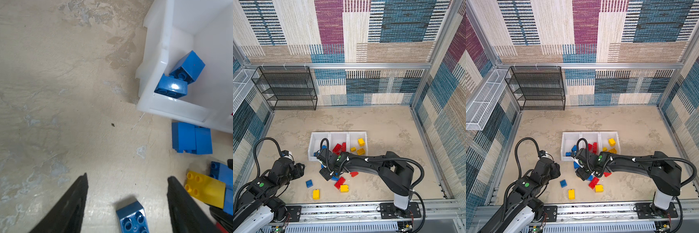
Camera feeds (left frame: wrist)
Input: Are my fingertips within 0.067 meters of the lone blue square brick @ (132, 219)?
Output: No.
